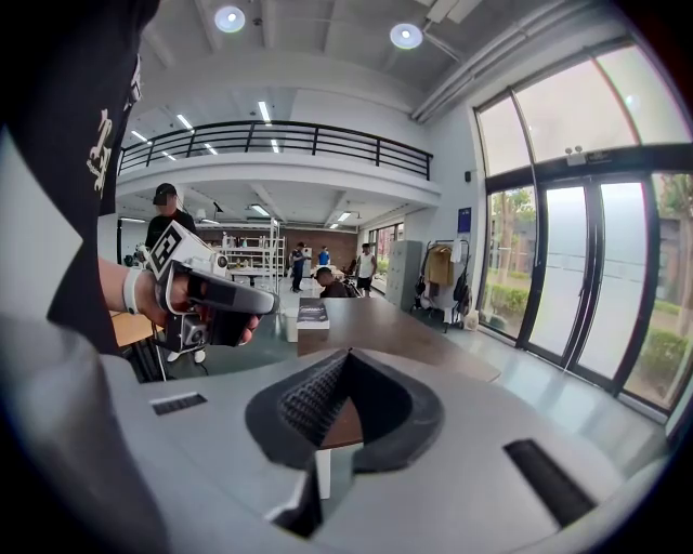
**what is distance of pixel 483,256 to the camera
Measure in metres. Leave out the unit.**
2.37

**please estimate depth for pixel 284,124
Measure in metres. Leave out the unit.**
2.40

**Find out if pixel 348,250 is farther than 3 metres from the camera**
Yes

